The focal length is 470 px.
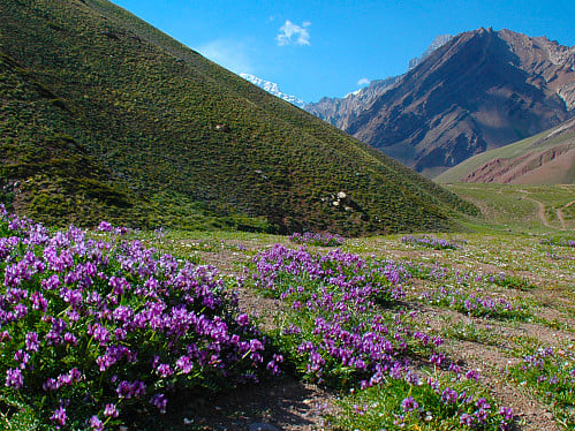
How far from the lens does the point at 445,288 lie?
1184 cm

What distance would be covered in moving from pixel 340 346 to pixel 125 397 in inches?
117

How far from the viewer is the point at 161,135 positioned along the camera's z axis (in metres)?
41.0

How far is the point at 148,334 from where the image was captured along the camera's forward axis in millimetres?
4540

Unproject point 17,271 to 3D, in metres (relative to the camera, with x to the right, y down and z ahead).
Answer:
(-2.87, 0.60, 4.81)

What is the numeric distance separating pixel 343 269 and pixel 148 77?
46.7m

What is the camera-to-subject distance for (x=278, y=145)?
47.9 metres

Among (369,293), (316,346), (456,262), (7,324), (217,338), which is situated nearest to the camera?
(7,324)

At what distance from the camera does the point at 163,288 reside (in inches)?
210

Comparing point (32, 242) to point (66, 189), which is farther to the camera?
point (66, 189)

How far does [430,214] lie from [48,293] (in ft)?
149

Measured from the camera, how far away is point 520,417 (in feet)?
18.4

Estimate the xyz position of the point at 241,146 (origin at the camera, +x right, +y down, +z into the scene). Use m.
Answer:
(-4.43, -6.44, 44.72)

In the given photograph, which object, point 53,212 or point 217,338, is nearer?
point 217,338

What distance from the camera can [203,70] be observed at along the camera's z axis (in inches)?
2617

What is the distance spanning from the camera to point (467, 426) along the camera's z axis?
186 inches

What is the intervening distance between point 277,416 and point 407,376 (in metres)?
1.57

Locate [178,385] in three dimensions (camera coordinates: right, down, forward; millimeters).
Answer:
(-1145, 1777, 4741)

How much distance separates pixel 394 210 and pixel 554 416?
1506 inches

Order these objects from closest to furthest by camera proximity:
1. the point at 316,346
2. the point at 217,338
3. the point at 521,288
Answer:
the point at 217,338 → the point at 316,346 → the point at 521,288

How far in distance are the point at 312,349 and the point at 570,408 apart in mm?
3236

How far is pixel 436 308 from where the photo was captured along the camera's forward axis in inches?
402

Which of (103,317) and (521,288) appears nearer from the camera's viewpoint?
(103,317)
